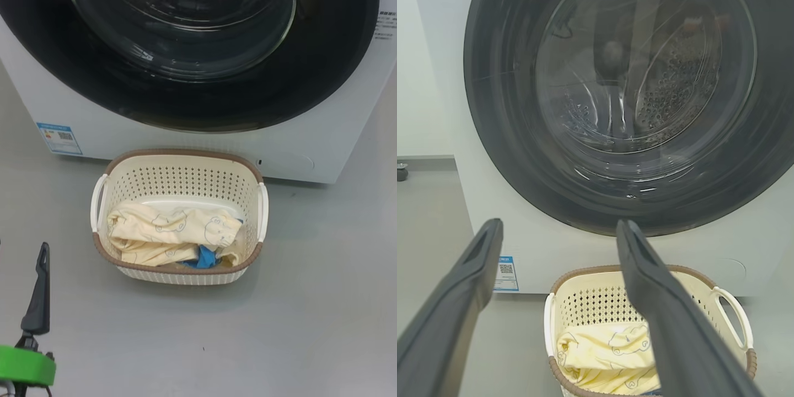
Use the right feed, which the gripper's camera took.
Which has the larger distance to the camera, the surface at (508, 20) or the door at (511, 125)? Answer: The door at (511, 125)
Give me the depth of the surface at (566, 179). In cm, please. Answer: 46.4cm
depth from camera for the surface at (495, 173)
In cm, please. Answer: 47.4cm
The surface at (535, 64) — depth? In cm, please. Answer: 39.4cm
